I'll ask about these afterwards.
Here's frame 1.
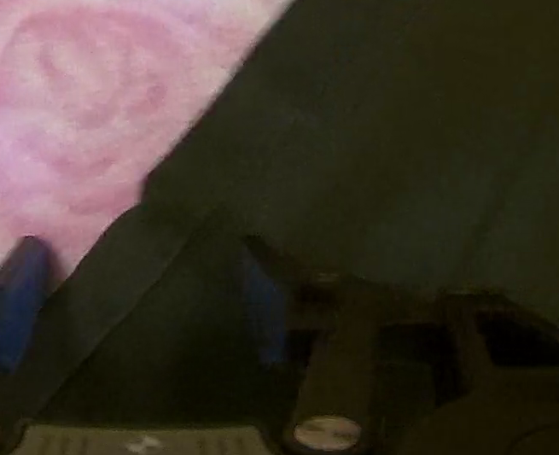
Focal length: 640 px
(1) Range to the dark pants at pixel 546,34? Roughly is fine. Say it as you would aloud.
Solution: Seven inches
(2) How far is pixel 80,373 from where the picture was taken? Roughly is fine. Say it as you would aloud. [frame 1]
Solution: Six inches
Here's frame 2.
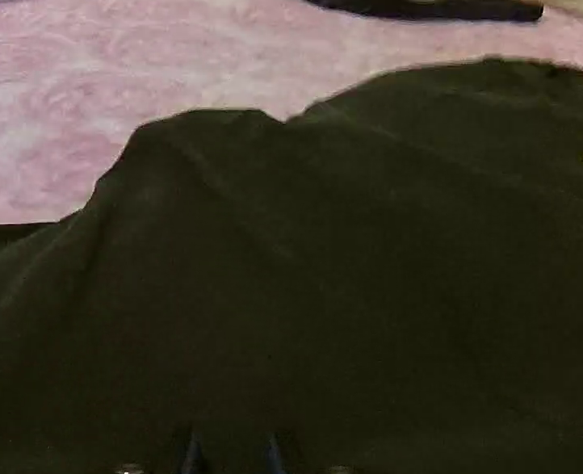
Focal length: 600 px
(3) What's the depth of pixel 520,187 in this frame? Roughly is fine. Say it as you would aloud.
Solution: Ten inches
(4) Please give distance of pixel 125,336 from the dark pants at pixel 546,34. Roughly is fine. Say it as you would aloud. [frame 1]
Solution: Six inches
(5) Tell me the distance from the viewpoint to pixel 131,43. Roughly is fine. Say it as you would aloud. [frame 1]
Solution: Six inches
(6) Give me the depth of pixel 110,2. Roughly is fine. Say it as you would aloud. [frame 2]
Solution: Twenty-four inches
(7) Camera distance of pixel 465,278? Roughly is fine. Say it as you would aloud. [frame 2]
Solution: Eight inches
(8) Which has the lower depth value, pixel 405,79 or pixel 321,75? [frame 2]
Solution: Pixel 405,79
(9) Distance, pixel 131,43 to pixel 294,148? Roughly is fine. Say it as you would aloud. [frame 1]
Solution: Two inches
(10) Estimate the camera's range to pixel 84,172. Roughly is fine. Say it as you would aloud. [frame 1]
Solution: Six inches
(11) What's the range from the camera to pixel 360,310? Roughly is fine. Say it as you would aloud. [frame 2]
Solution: Eight inches
